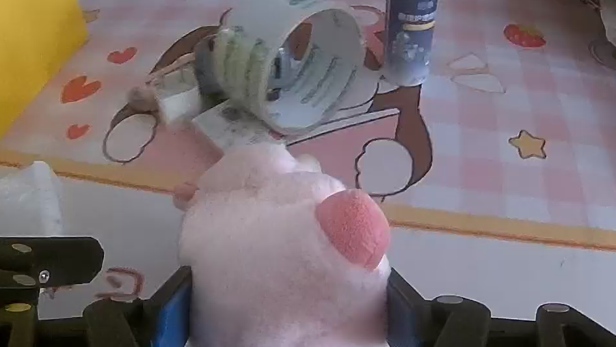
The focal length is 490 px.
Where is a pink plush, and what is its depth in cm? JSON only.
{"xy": [284, 282], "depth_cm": 11.0}
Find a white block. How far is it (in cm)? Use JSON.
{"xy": [20, 200], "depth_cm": 18.6}
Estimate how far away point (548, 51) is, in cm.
34.7
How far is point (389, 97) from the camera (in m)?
0.32
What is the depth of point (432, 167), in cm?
27.0
